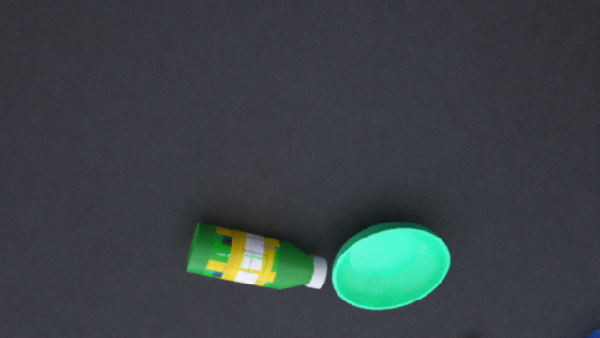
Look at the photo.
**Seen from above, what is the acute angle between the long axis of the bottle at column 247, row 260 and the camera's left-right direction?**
About 22 deg

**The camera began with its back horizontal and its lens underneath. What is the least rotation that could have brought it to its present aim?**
About 35 deg

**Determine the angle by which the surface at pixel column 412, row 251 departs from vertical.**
About 90 deg

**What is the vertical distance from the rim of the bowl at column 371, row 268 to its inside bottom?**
About 25 mm

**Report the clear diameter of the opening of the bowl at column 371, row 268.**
About 110 mm

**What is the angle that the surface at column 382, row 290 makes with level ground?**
About 46 deg

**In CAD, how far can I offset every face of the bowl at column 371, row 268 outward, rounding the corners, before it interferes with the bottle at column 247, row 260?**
About 6 mm

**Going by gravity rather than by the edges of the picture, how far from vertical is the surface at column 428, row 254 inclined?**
About 51 deg

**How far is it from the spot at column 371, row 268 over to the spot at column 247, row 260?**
About 143 mm

